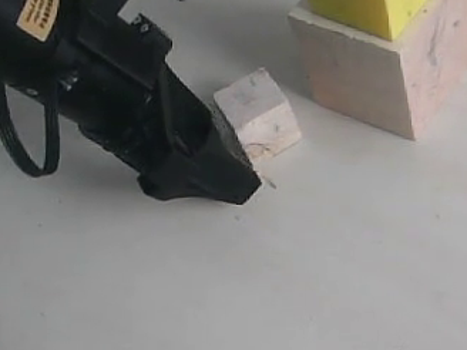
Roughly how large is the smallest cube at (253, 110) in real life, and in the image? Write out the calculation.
Real size ≈ 5.3 cm
Edges: (239, 82), (277, 153)
Size in pixels = √((277 - 239)² + (153 - 82)²) = 81 px
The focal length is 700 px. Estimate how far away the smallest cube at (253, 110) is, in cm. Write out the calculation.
Depth = focal length · real size / size in pixels = 700 · 5.3 / 81 = 45.8 cm
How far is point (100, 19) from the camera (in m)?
0.359
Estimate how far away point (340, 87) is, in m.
0.453
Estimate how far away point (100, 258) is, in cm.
46.2
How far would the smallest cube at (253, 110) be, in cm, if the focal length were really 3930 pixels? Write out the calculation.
Depth = focal length · real size / size in pixels = 3930 · 5.3 / 81 = 257.1 cm
